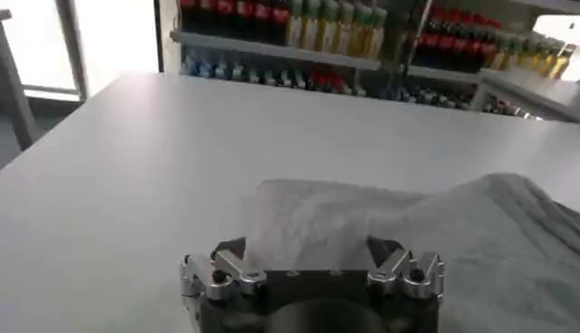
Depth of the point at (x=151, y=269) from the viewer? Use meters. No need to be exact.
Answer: 0.21m
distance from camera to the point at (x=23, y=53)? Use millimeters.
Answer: 1713mm
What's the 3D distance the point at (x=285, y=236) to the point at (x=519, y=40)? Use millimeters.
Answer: 1685mm
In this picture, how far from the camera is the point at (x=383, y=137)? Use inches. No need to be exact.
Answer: 18in
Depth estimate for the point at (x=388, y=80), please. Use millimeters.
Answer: 1298mm
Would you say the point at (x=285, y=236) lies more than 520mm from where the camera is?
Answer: no
